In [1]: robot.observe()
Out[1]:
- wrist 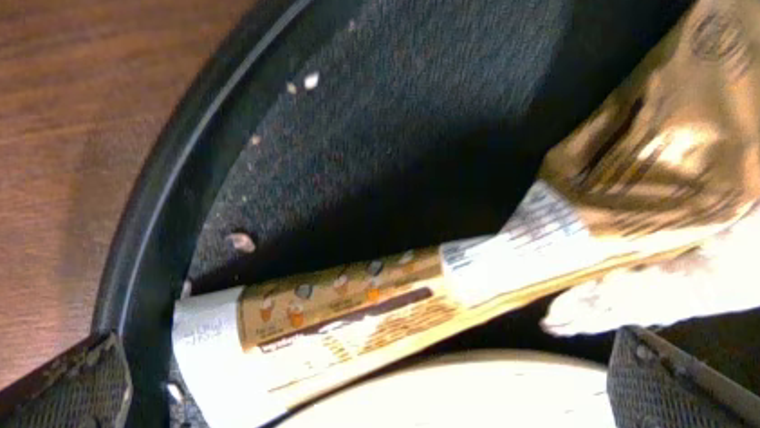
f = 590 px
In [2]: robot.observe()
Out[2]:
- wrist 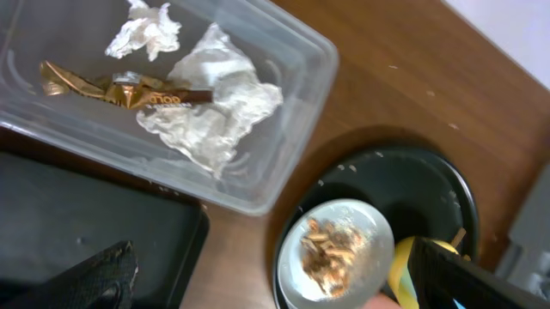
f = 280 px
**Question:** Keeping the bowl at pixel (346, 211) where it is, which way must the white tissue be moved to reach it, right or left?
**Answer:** Right.

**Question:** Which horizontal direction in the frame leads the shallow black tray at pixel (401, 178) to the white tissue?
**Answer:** Left.

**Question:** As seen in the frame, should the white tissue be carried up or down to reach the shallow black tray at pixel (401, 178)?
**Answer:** Down.

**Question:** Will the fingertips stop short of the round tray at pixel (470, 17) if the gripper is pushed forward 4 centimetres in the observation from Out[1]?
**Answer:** Yes.

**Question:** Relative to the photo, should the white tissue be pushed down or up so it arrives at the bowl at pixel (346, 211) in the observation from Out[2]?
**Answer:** Down.

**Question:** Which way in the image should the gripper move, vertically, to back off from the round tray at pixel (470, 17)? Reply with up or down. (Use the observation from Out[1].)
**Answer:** Down.

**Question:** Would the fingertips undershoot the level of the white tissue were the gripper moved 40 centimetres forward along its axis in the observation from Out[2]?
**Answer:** No.

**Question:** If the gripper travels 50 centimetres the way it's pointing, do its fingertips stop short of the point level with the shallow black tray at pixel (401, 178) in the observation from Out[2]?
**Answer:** No.

